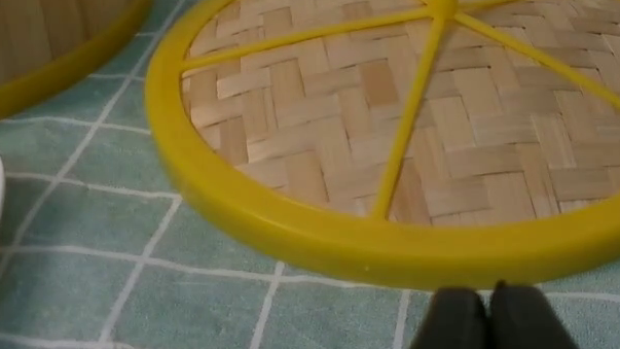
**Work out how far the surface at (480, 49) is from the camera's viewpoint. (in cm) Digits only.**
38.4

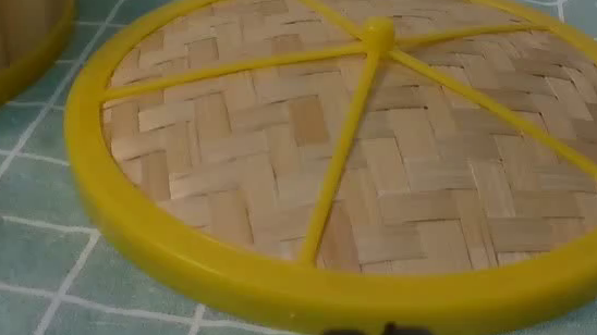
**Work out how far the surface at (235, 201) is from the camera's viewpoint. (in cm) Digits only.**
35.1

